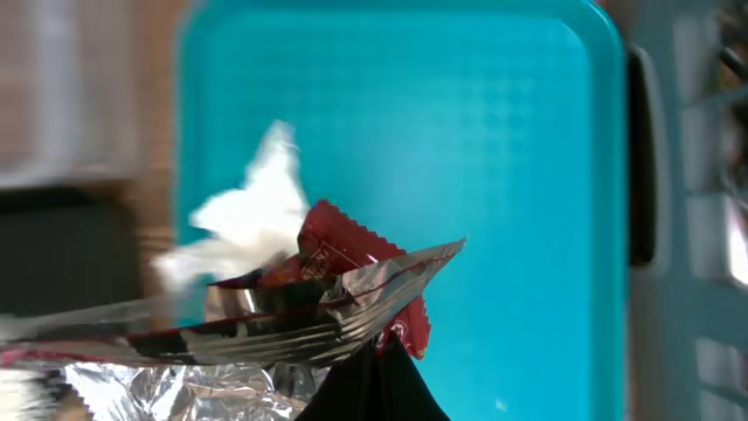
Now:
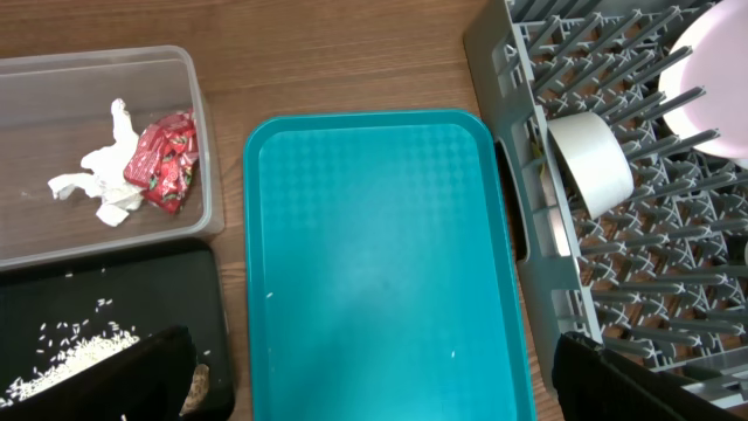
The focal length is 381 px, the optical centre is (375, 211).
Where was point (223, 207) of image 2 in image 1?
[143, 137]
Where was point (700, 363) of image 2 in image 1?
out of view
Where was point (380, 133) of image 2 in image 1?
[421, 25]
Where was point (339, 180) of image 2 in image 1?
[343, 103]
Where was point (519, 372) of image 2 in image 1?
out of view
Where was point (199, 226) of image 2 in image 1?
[31, 173]
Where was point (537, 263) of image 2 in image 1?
[677, 283]
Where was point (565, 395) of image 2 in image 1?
on the gripper
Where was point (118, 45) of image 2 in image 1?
out of view
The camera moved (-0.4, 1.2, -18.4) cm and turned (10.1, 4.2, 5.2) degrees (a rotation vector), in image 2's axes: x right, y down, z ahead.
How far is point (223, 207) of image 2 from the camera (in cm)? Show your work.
Same point in image 1: (143, 137)
Lens distortion: small
Without the rotation = (143, 137) rotated by (-10.1, -4.2, -5.2) degrees = (104, 226)
Disparity in x = 104 − 223 = -119 px
Pixels from centre = 104 − 375 = -271 px
Depth = (focal length × move right − pixels from centre × move ahead) / disparity = (381 × (-0.4) − (-271) × (-18.4)) / (-119) = (-152.4 − 4986.4) / (-119) = -5138.8 / (-119) = 43.2 cm
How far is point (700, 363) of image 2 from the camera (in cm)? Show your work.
Same point in image 1: out of view, so can't triangulate
Depth by eye ≈ 44.9 cm
